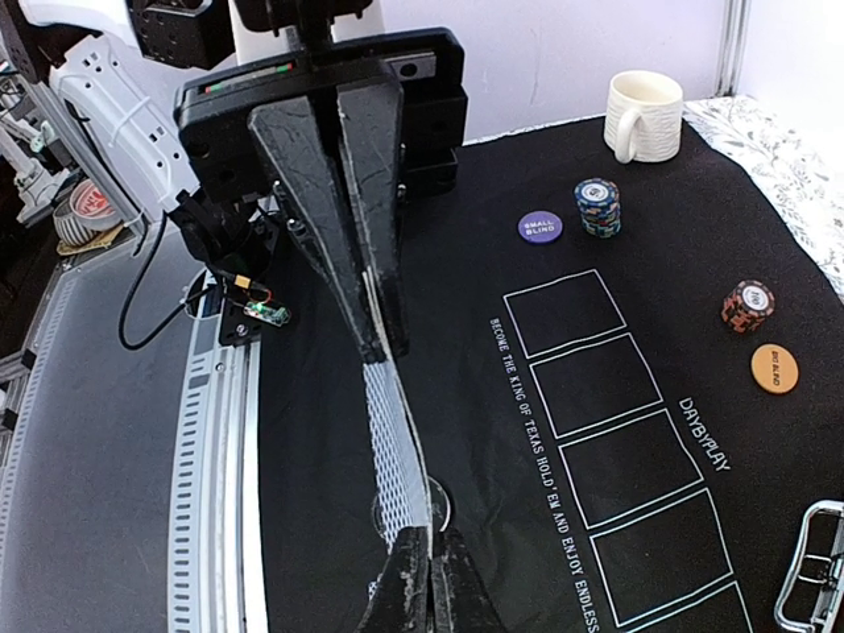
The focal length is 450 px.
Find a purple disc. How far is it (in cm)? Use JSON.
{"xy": [541, 227], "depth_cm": 45.5}
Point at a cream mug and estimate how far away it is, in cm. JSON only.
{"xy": [642, 124], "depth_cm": 44.6}
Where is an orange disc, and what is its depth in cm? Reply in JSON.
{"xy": [774, 369], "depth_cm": 30.6}
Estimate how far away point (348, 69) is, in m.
0.124
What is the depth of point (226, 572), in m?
0.313
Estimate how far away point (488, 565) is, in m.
0.285
